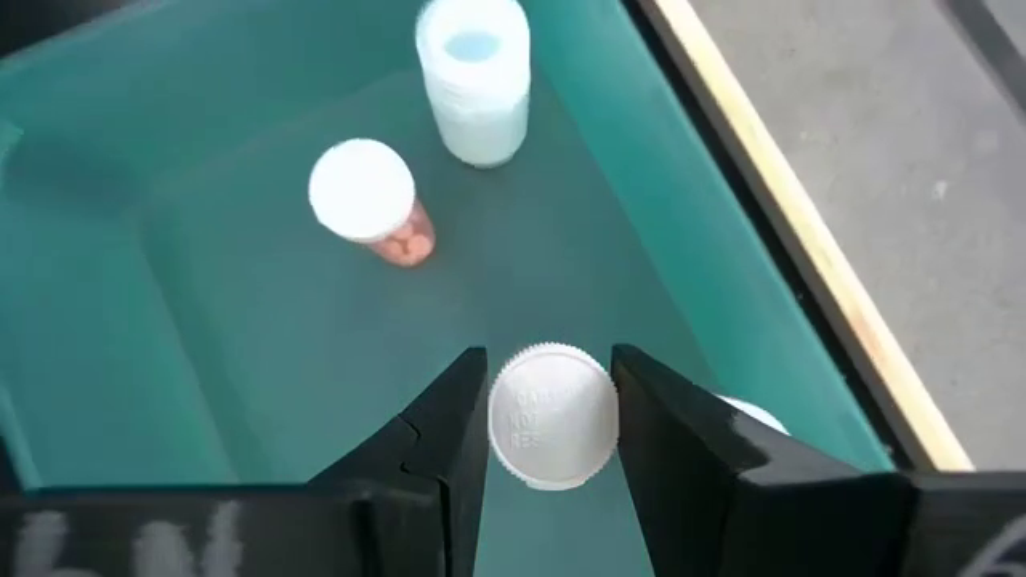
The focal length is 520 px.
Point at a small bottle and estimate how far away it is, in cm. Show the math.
Location: (364, 202)
Opposite edges: (355, 241), (399, 158)
Apparent span = √((399 - 355)² + (241 - 158)²) = 94 px
True span ≈ 2.5 cm
Depth = focal length · true span / apparent span = 520 · 2.5 / 94 = 13.8 cm
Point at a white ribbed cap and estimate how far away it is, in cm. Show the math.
Location: (553, 411)
Opposite edges: (553, 343), (553, 489)
Apparent span = 489 - 343 = 146 px
True span ≈ 2.7 cm
Depth = focal length · true span / apparent span = 520 · 2.7 / 146 = 9.6 cm
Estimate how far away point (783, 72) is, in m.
1.062
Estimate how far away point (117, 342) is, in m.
0.171
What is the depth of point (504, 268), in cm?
19.9
